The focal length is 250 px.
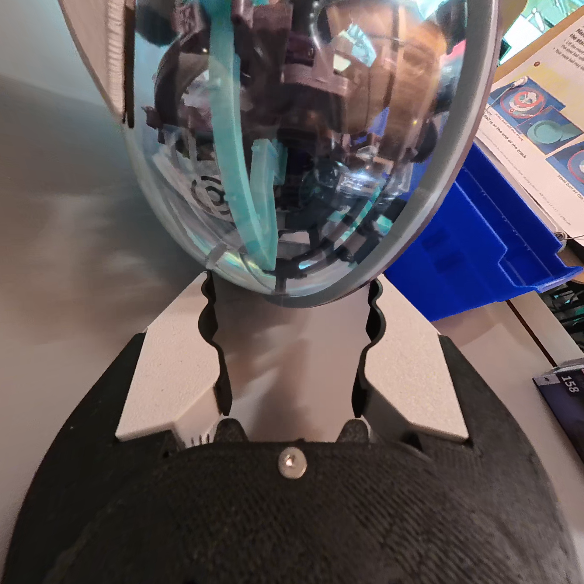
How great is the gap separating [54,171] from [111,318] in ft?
0.346

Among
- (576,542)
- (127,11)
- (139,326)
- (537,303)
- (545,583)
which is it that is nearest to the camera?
(545,583)

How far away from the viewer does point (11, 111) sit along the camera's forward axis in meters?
0.157

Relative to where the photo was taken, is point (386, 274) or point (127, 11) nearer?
point (127, 11)

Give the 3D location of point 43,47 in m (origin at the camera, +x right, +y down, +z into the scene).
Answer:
(-0.197, -0.194, 0.194)

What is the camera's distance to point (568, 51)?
0.324m

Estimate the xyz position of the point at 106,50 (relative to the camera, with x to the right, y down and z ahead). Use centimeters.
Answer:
(-4.6, -6.0, 6.1)

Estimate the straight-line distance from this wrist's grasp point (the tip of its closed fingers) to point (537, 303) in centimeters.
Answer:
57.2

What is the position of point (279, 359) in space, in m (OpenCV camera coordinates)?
(-0.008, 0.046, 0.165)

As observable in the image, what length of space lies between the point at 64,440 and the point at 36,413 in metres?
0.073

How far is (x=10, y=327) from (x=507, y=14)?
2.198 m

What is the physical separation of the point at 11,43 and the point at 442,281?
1.267ft

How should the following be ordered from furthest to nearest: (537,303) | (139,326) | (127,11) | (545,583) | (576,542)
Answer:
(537,303) → (576,542) → (139,326) → (127,11) → (545,583)

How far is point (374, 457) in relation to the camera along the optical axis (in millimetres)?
50

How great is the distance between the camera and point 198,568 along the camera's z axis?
3.8cm

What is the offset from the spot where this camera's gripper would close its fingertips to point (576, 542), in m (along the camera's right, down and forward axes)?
(0.251, 0.235, 0.064)

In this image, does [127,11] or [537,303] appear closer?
[127,11]

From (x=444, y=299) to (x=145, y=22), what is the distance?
248mm

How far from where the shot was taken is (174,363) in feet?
0.247

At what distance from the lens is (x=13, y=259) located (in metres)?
0.123

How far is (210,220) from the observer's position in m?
0.098

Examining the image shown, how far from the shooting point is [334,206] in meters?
0.088

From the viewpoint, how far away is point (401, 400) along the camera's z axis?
66 millimetres

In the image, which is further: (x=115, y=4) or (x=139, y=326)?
(x=139, y=326)

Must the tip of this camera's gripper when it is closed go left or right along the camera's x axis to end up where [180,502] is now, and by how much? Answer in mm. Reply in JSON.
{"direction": "left", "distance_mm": 20}

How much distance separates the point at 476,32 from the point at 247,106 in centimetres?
6.7

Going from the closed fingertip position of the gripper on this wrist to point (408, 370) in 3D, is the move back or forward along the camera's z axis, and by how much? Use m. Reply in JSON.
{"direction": "back", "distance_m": 0.079}
